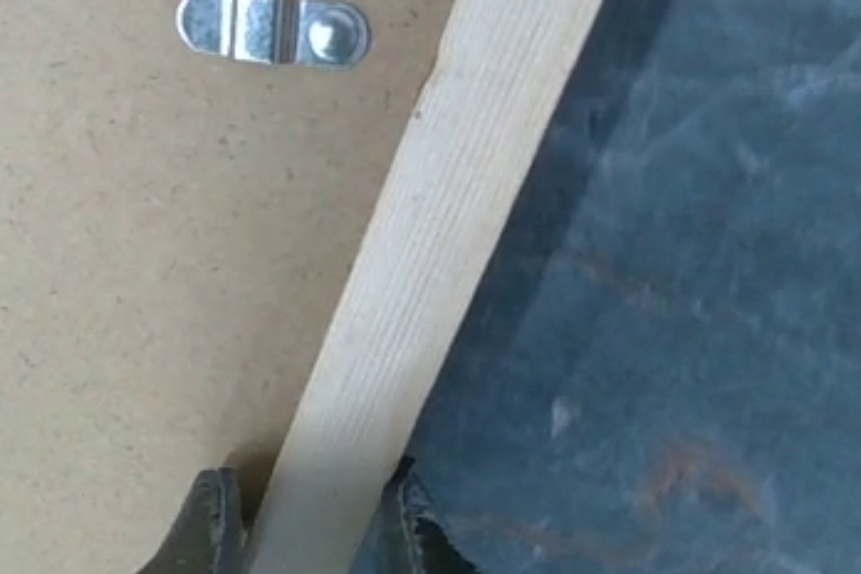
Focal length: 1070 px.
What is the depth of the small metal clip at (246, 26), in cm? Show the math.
Actual span: about 2.4 cm
Endpoints: (176, 18), (370, 40)
Span in pixels = sqrt((370 - 176)^2 + (40 - 18)^2) = 195 px
Depth = focal length * actual span / span in pixels = 1070 * 2.4 / 195 = 13.2 cm
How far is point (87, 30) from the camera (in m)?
0.135
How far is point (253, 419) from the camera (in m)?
0.151
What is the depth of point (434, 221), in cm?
12.4
